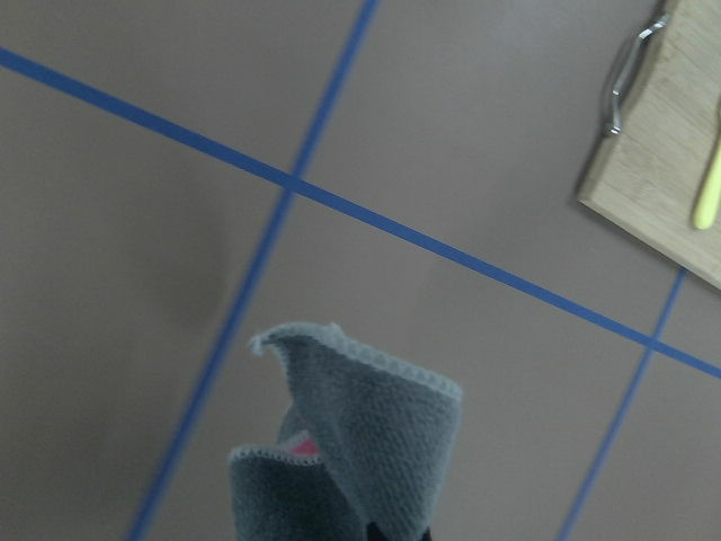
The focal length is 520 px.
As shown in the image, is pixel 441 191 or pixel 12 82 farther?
pixel 441 191

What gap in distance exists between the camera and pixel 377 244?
0.41 m

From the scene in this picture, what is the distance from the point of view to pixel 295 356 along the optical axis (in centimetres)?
15.1

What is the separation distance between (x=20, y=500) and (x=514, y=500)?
40.6 cm

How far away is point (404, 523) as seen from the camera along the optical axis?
0.389 feet

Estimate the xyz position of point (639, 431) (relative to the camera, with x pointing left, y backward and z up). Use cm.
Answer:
(-28.7, -53.9, -16.2)

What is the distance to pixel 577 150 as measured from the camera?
45.4cm

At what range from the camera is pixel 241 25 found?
0.35 metres

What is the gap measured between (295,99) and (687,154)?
1.193 feet

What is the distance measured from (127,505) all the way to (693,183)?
549 mm

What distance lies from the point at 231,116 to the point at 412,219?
0.15m

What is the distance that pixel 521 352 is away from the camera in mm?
469

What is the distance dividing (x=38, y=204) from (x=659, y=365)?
0.56m

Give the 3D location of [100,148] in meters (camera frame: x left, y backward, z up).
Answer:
(0.163, -0.329, 0.079)

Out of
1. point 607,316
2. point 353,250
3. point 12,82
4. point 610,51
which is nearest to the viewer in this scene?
point 12,82

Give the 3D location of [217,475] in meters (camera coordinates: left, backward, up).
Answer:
(0.107, -0.392, -0.151)

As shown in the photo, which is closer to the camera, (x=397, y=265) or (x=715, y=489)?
(x=397, y=265)

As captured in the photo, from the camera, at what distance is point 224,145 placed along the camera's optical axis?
354 millimetres

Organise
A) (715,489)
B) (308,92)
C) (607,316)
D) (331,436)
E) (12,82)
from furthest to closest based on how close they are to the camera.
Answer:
(715,489) > (607,316) > (308,92) > (12,82) > (331,436)

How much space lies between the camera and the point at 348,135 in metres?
0.38

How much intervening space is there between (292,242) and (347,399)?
26.1 centimetres

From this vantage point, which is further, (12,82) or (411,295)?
(411,295)

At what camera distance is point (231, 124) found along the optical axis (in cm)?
35.3
